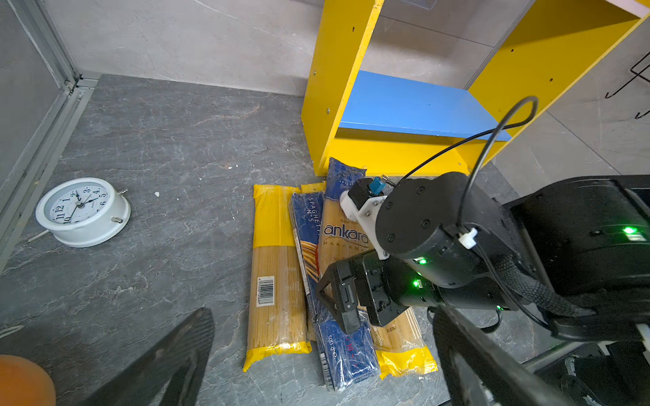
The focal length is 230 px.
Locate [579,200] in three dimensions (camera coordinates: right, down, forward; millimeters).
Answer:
(161, 5, 143)

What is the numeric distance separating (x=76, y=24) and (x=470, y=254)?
0.778 metres

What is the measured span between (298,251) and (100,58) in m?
0.623

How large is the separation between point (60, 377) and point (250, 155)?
38.5cm

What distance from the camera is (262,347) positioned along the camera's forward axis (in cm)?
28.7

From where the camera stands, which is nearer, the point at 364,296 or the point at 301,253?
the point at 364,296

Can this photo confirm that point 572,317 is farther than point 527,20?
No

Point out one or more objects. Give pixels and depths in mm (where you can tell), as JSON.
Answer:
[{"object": "dark-blue box", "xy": [338, 351], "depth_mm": 285}, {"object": "Ankara bag", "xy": [343, 217]}, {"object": "white clock", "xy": [82, 210], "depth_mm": 313}]

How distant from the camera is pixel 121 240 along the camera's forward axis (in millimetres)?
339

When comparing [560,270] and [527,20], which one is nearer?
[560,270]

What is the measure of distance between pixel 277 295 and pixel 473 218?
27.8cm

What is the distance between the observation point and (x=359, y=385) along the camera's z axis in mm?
318

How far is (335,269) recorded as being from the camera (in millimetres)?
239

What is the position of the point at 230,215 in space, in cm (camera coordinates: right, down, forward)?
(-16.9, 3.8, 40.9)

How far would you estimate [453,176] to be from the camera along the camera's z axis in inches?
5.73

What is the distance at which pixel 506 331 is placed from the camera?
430 millimetres

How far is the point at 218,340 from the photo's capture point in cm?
30.4

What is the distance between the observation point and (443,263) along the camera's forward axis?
0.150m
